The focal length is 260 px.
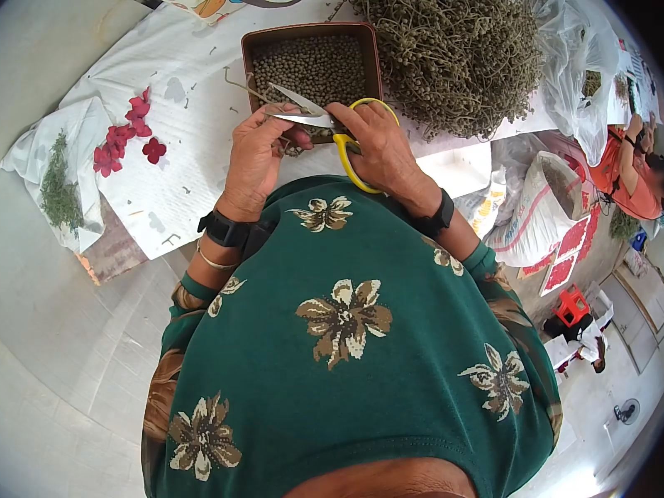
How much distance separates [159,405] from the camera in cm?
14.3

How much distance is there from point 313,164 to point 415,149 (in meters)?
0.214

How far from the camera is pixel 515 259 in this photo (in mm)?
1311

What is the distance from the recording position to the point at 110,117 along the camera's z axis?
0.323m

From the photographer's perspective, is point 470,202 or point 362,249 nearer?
point 362,249

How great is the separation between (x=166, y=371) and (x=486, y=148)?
130.6cm

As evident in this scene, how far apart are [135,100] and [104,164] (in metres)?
0.163

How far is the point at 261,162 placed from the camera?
24.9 centimetres

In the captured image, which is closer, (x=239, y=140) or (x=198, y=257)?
(x=239, y=140)

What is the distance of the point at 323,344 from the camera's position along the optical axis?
0.543ft

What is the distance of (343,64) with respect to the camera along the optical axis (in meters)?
0.346

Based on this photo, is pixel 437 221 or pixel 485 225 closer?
pixel 437 221

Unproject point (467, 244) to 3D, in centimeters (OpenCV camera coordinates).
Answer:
(17.8, -0.7, 30.0)

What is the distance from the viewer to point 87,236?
431 millimetres

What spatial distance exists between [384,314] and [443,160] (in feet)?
4.557

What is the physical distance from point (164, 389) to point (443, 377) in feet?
0.718

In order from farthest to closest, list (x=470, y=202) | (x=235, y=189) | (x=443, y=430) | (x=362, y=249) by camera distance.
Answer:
(x=470, y=202), (x=235, y=189), (x=362, y=249), (x=443, y=430)

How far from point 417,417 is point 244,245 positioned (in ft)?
0.829

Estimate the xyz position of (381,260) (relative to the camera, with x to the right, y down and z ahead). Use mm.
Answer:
(42, 10, 216)

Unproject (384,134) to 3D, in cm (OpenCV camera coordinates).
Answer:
(6.0, -12.4, 25.4)

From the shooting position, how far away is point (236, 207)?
268mm

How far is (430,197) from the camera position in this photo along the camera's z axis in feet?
0.935

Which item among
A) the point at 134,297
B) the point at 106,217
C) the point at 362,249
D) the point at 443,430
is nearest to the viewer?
the point at 443,430
